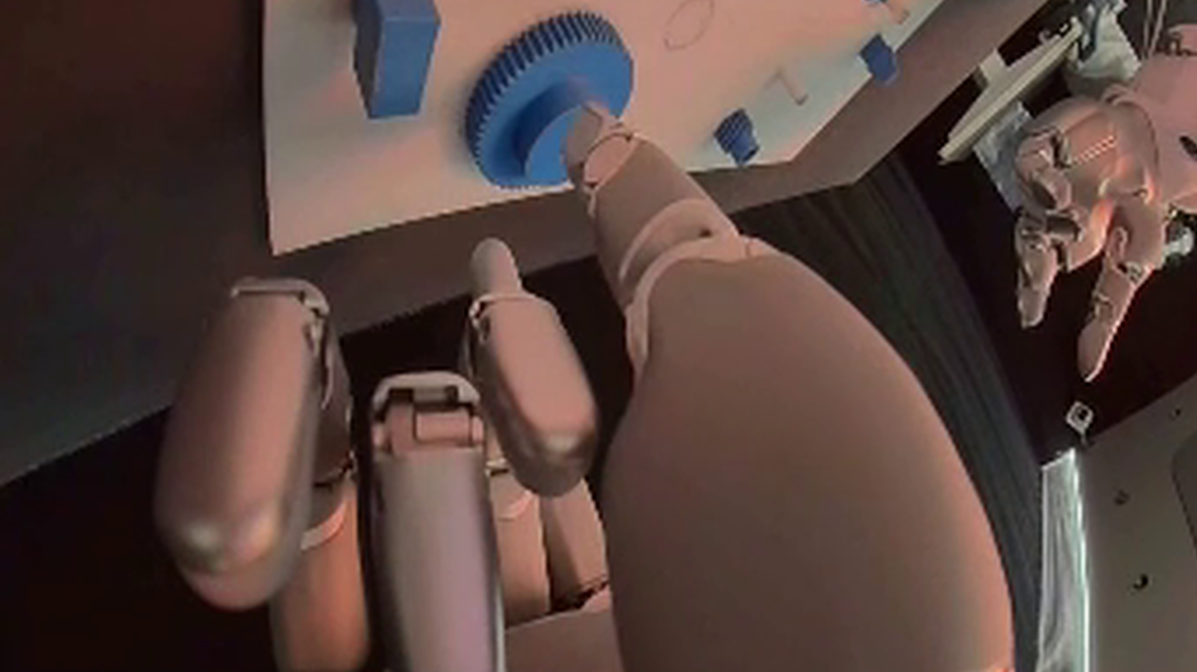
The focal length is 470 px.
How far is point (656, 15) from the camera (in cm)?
15.1
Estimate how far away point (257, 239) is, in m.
0.13
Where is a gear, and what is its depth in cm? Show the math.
Pixel: (551, 99)
Opposite edges: (484, 172), (608, 25)
Span in the image = √((608 - 484)² + (172 - 25)²) = 192 px
Real span ≈ 5.4 cm
Distance = focal length × real span / span in the image = 470 × 5.4 / 192 = 13.2 cm
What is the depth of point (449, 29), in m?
0.11
